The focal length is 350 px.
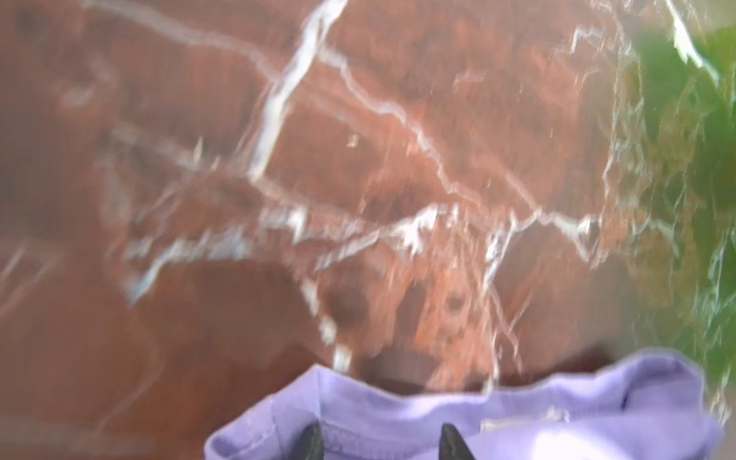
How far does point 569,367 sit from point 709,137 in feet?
0.642

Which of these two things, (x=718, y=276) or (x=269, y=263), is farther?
(x=718, y=276)

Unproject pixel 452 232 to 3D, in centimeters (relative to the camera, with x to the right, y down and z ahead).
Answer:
(3.1, 0.1, 12.6)

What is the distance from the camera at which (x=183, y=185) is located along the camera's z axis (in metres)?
0.090

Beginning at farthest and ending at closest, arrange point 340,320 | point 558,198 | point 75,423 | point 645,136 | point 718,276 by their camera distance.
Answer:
point 718,276, point 645,136, point 558,198, point 340,320, point 75,423

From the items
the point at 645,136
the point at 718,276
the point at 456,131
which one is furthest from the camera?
the point at 718,276

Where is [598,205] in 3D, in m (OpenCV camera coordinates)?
(0.112, -0.011, 0.166)

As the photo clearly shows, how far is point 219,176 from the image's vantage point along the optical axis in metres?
0.094

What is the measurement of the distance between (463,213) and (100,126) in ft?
0.353

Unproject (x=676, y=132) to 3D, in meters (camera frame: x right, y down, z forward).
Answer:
(0.187, -0.055, 0.207)

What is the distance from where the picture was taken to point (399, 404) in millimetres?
108

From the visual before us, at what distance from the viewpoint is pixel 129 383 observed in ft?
0.266

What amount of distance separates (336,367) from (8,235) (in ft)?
0.261

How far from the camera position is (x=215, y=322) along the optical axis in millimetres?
90

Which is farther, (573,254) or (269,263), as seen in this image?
(573,254)

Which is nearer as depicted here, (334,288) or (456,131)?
(334,288)

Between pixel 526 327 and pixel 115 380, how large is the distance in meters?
0.135

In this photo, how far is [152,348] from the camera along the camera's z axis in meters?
0.084

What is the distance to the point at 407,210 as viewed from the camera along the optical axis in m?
0.118

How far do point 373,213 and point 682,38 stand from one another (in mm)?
248

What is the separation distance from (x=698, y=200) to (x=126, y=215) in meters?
0.294

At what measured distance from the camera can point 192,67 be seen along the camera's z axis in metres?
0.093

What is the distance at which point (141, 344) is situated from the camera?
0.083 metres
